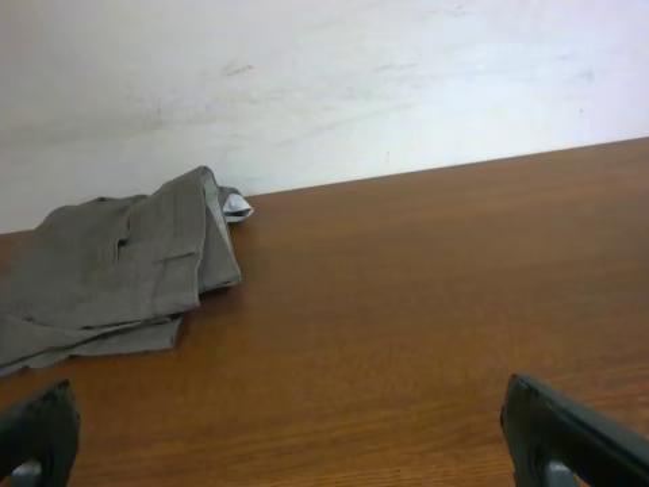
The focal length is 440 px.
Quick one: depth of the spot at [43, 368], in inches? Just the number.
14.0
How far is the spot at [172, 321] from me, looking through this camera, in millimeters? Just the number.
368
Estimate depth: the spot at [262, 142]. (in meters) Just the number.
0.592
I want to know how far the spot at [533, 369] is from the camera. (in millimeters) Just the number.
311
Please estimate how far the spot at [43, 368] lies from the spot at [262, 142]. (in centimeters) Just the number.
37.3
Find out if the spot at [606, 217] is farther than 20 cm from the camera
yes
